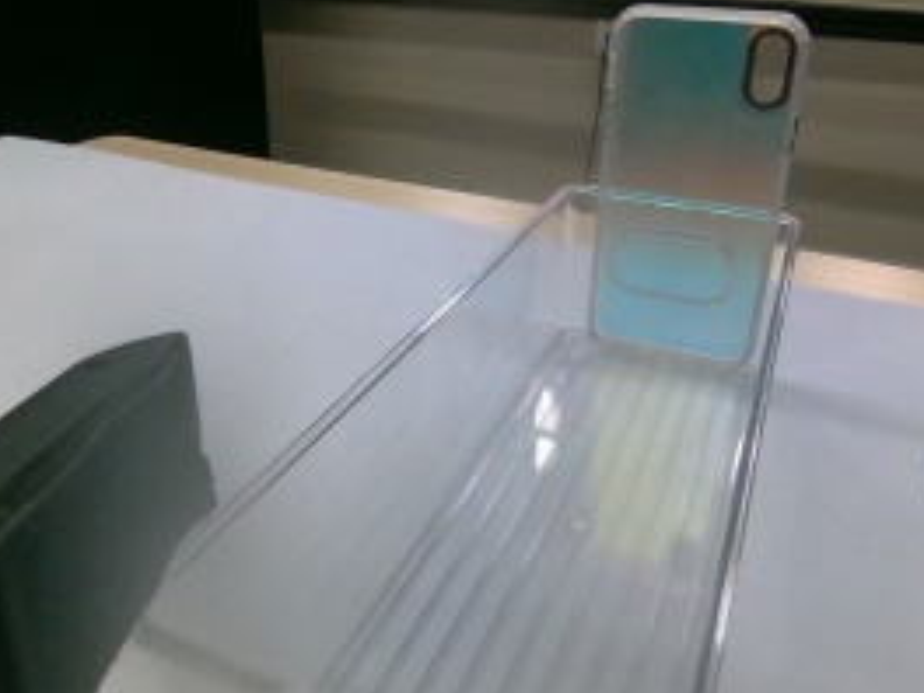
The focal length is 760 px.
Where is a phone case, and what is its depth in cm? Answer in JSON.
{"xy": [708, 64], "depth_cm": 28.8}
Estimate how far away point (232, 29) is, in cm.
134.0
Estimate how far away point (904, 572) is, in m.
0.236
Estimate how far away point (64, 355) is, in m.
0.345
